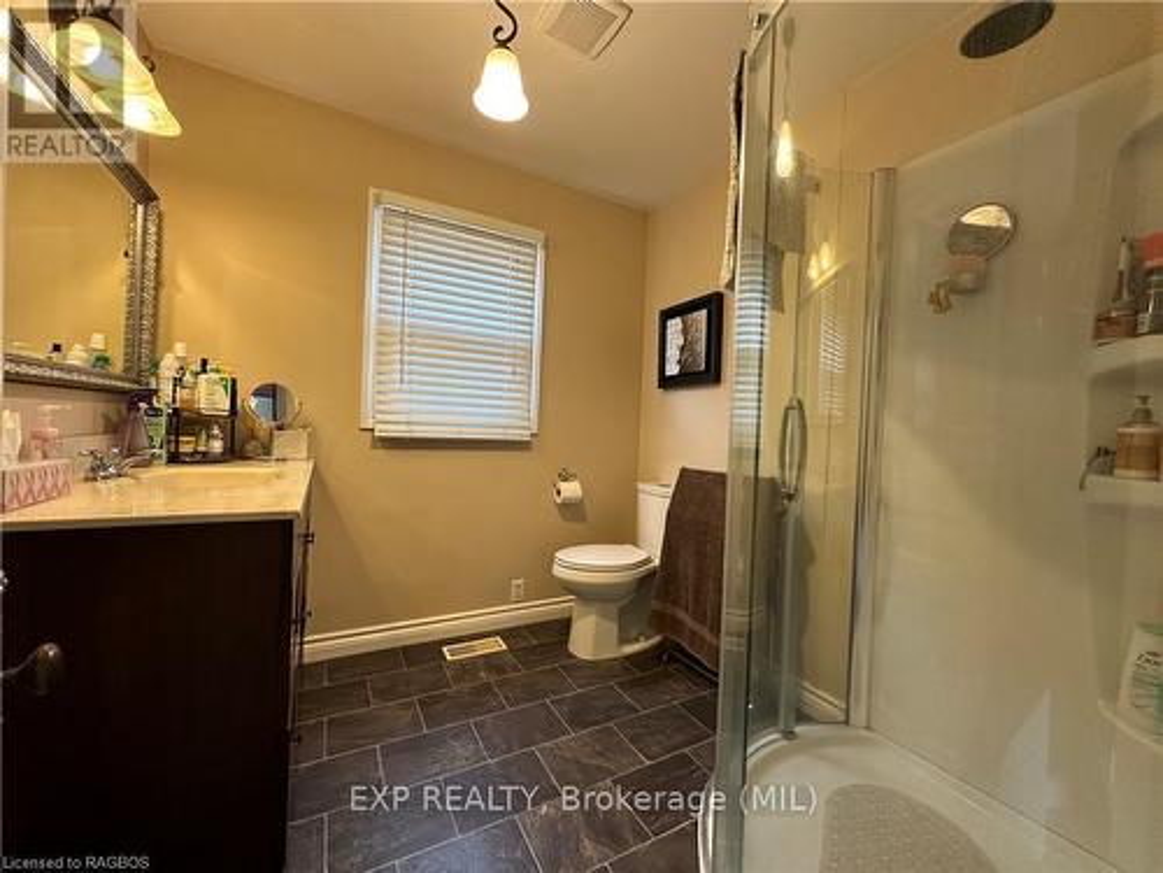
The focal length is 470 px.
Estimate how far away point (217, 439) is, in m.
1.672
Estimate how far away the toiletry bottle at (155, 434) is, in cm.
152.3
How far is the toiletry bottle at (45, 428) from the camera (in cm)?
105.4
